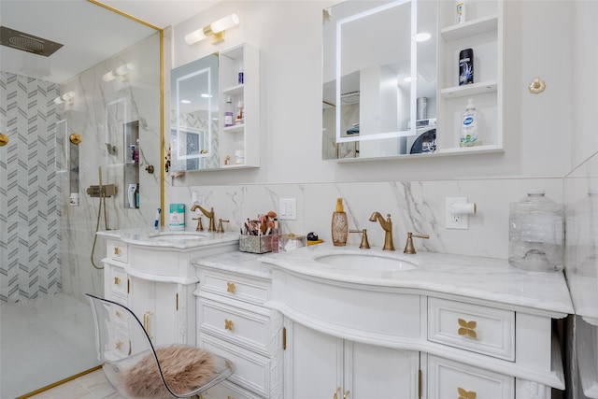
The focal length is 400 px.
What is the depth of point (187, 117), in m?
2.482
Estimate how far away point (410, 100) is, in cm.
159.7
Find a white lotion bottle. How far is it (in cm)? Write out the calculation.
Location: (469, 125)
Edge pixels: (467, 146), (471, 99)
Size in pixels = √((471 - 467)² + (146 - 99)²) = 47 px
Actual size ≈ 17.5 cm
Depth = focal length · actual size / size in pixels = 400 · 17.5 / 47 = 148.9 cm
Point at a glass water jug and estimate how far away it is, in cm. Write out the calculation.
Location: (536, 234)
Edge pixels: (534, 191), (537, 271)
Size in pixels = √((537 - 534)² + (271 - 191)²) = 80 px
Actual size ≈ 26.6 cm
Depth = focal length · actual size / size in pixels = 400 · 26.6 / 80 = 133.0 cm
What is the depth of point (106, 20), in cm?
251.7
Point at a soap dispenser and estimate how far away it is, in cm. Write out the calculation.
Location: (339, 224)
Edge pixels: (339, 198), (339, 246)
Size in pixels = 246 - 198 = 48 px
Actual size ≈ 21.0 cm
Depth = focal length · actual size / size in pixels = 400 · 21.0 / 48 = 175.0 cm
